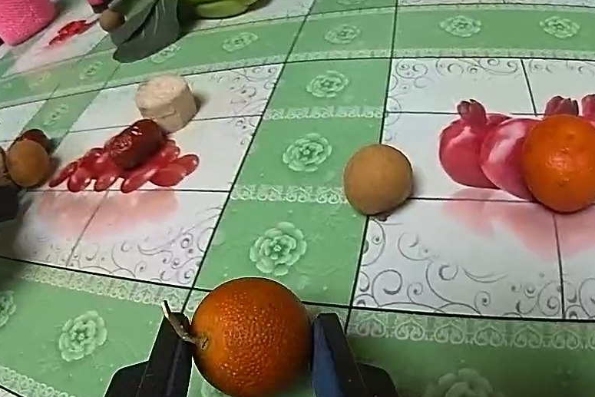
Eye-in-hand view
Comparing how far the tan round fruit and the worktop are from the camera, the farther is the tan round fruit.
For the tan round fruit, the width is 0.025 metres.
